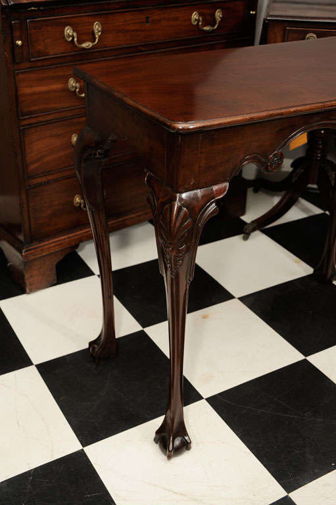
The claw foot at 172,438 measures 0.08 m across.
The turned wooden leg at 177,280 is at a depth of 1.67 m.
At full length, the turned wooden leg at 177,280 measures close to 0.50 m.
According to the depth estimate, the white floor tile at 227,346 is 2.14 m from the camera.
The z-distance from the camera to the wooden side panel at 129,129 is 1.68 m.
